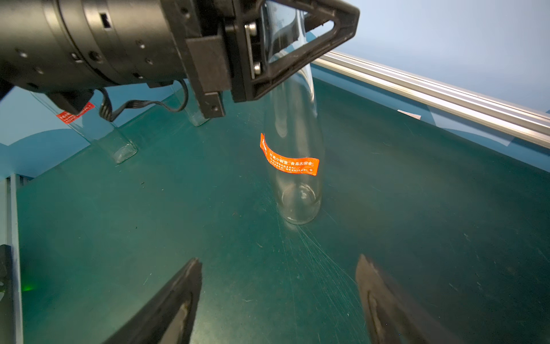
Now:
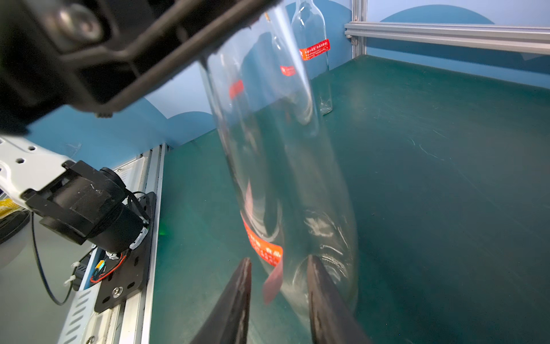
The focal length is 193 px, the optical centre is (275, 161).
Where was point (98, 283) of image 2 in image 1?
out of view
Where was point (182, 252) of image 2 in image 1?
[56, 301]
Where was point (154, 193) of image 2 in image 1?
[7, 246]
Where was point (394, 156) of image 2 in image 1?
[253, 159]
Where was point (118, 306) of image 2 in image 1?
out of view
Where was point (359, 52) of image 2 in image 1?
hidden
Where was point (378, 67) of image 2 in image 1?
hidden
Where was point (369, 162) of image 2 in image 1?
[235, 168]
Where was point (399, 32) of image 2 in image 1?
hidden
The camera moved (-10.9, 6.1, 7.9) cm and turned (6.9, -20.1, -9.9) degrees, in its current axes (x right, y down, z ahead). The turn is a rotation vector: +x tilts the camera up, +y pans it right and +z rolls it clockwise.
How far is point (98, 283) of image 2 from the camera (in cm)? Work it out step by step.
Match in image 1: out of view, so can't triangulate
Depth ≈ 31.1 cm
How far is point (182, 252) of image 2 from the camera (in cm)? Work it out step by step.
Match in image 1: (56, 301)
Lens distortion: small, but non-square pixels can throw off triangulation
Depth ≈ 31.5 cm
